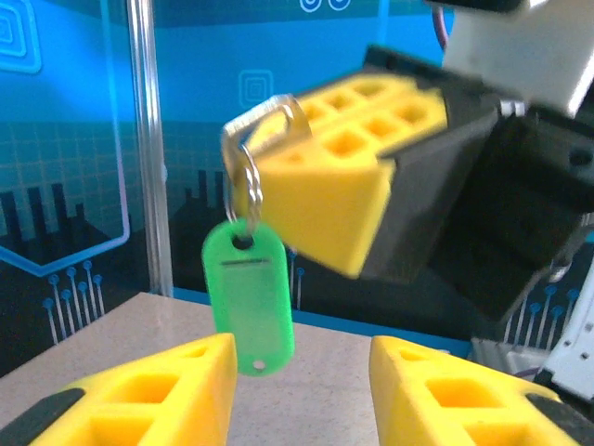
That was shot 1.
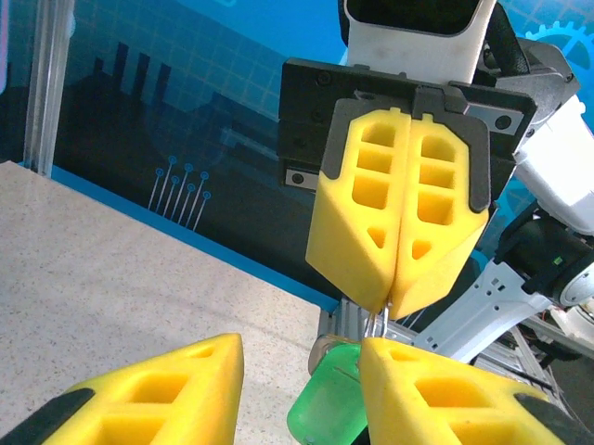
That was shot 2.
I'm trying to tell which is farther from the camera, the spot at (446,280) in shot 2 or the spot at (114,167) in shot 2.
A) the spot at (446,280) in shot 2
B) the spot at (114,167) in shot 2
B) the spot at (114,167) in shot 2
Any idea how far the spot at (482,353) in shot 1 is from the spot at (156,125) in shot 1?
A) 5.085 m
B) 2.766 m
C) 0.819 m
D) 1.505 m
C) 0.819 m
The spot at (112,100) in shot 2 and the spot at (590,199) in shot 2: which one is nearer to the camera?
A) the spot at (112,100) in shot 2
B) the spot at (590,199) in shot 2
B) the spot at (590,199) in shot 2
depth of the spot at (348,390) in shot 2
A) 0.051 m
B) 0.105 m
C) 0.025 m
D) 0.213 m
B) 0.105 m
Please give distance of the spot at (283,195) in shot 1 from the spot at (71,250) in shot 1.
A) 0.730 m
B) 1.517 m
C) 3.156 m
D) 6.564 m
A) 0.730 m
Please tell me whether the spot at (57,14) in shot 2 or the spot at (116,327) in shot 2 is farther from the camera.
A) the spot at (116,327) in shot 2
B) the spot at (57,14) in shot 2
B) the spot at (57,14) in shot 2
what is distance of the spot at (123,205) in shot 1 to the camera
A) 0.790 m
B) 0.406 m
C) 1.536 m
A) 0.790 m
